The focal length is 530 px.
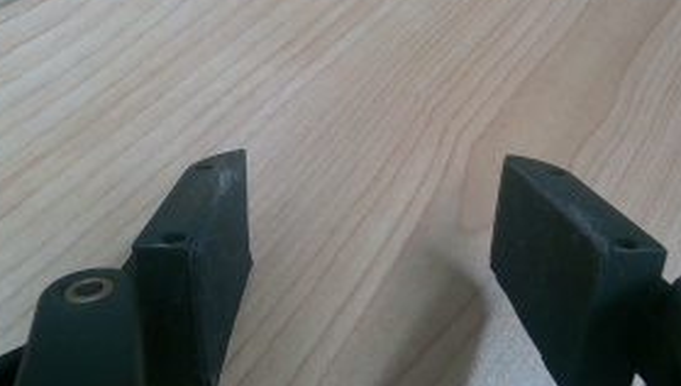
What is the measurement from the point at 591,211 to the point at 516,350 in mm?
41

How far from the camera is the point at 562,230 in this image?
7.8 cm

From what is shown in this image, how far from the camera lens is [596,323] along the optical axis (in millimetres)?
72

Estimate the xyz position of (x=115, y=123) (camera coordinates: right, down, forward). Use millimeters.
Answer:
(-51, -16, 119)

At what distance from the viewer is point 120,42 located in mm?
130

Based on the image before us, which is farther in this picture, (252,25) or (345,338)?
(252,25)

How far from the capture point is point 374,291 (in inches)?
4.28

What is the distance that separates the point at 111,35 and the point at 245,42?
0.034 metres

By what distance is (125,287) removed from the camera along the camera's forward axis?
0.064 m

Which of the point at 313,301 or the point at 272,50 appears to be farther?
the point at 272,50

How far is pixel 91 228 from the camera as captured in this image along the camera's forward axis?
106 mm

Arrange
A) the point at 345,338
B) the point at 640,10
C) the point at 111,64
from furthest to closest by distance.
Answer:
1. the point at 640,10
2. the point at 111,64
3. the point at 345,338

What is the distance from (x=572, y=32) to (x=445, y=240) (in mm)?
83

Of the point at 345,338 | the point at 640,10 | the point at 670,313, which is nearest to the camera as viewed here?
the point at 670,313

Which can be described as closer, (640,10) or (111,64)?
(111,64)

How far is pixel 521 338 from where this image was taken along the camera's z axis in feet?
0.356

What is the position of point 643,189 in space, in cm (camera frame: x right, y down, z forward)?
(7.4, -0.1, 13.1)

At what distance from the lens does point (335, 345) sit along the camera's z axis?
0.103 metres

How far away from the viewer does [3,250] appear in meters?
0.101

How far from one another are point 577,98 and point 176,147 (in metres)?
0.104

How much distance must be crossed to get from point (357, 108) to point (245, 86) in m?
0.028

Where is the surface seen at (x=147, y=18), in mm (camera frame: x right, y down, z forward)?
(-50, -46, 135)

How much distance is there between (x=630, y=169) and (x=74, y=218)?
0.130 metres
